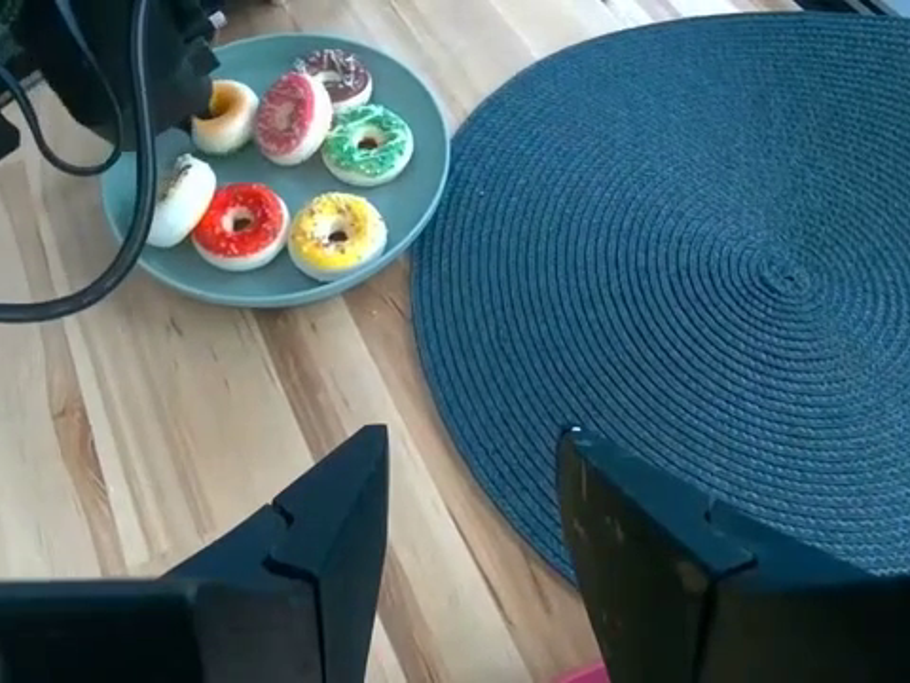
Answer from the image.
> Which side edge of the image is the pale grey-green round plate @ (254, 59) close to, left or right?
left
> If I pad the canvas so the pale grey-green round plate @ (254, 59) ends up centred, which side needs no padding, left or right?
right
